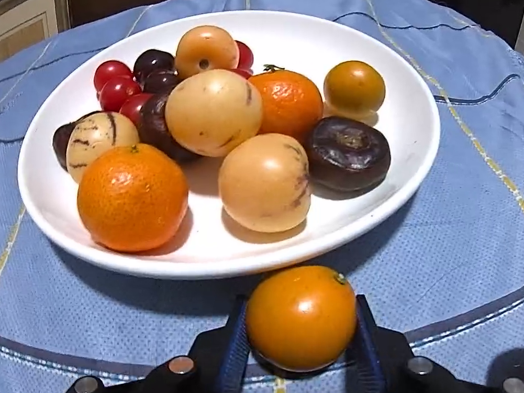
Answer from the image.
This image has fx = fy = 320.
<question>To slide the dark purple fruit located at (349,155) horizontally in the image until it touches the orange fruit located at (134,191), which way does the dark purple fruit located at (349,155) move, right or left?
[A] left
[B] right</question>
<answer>[A] left</answer>
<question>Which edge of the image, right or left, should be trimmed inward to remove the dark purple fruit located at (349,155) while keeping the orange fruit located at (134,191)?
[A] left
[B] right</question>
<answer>[B] right</answer>
